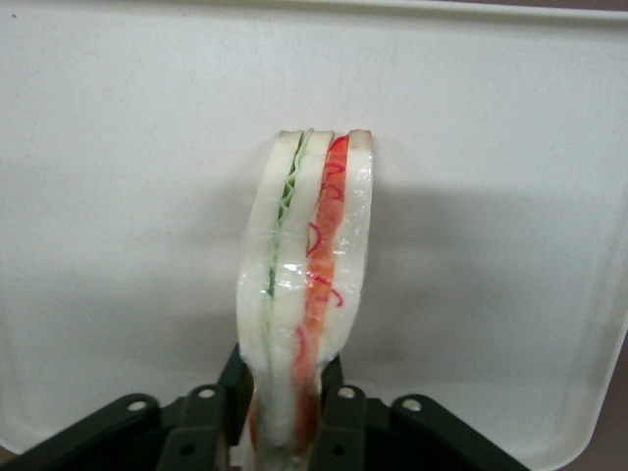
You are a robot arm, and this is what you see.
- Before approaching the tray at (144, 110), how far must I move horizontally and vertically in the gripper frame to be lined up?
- 7 cm left, then 11 cm up
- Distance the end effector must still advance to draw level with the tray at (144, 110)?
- roughly 4 cm
